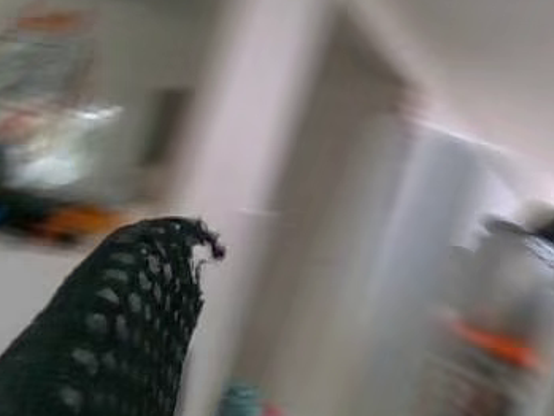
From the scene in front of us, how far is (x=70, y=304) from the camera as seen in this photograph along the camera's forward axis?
7.8cm

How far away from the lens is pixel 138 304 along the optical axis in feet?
0.255

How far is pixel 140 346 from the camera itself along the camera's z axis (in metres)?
0.074

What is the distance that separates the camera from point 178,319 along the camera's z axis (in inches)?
3.42

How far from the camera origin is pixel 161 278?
90 mm

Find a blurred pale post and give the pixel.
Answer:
(364, 396)

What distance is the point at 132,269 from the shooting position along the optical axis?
0.090 m

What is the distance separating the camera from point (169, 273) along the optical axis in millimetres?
91
